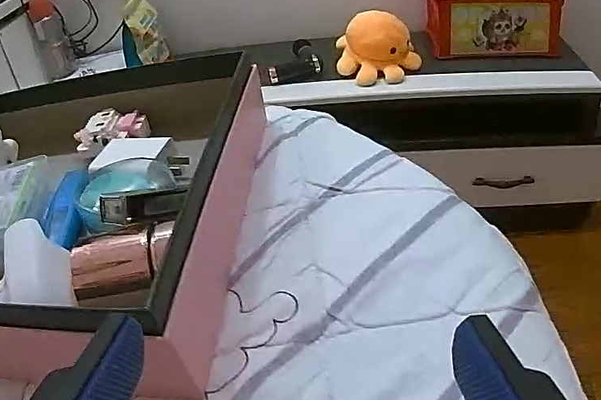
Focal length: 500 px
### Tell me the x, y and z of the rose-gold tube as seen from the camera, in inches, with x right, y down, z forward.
-3.2, 1.2, 8.5

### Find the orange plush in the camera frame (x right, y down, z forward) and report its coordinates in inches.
7.2, -12.6, 40.9

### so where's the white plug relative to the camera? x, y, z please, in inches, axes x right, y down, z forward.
-4.6, 1.2, 7.9

